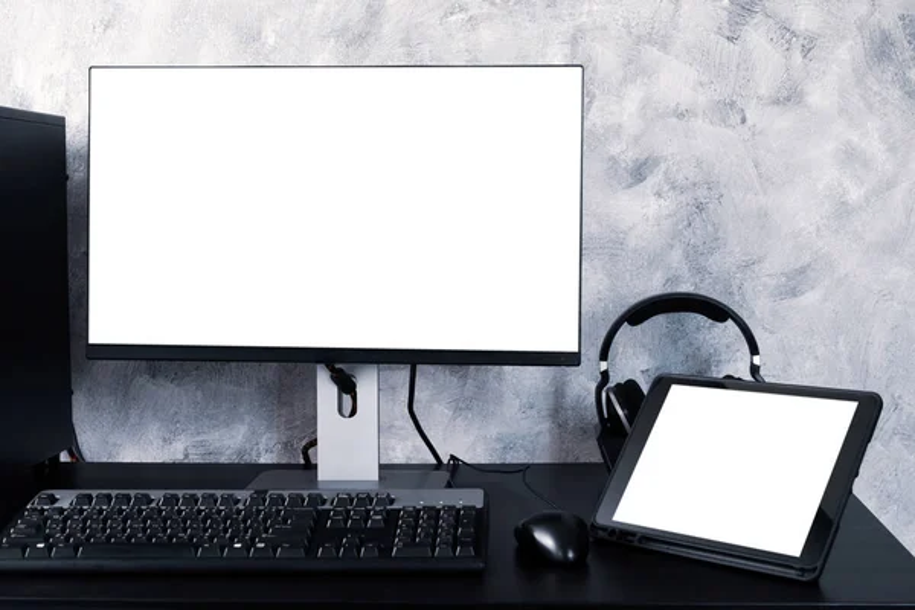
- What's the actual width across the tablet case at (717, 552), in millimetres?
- About 231 millimetres, judging by the image.
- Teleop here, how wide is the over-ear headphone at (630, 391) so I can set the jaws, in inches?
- roughly 6.6 inches
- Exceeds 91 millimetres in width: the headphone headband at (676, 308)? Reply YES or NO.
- YES
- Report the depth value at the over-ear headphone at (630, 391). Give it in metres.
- It's roughly 1.633 metres from the lens.
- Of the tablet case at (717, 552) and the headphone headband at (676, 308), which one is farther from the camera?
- My answer is the headphone headband.
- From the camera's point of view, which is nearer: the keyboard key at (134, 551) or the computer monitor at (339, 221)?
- The closer one is the keyboard key.
